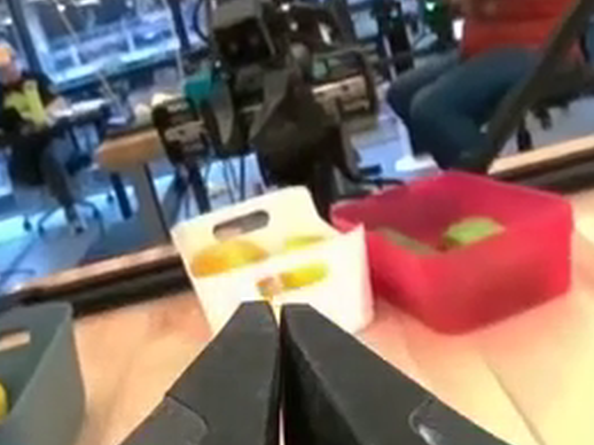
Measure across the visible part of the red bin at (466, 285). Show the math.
Physical span ≈ 15.4 cm
Edges: (373, 277), (572, 215)
Span in the image = √((572 - 373)² + (277 - 215)²) = 208 px
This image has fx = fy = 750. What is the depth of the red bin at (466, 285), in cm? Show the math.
Depth = focal length × physical span / span in the image = 750 × 15.4 / 208 = 55.5 cm
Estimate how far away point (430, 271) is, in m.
0.516
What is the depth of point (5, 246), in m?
4.530
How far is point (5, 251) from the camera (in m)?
4.466
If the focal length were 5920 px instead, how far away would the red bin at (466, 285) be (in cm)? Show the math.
Depth = focal length × physical span / span in the image = 5920 × 15.4 / 208 = 438.3 cm
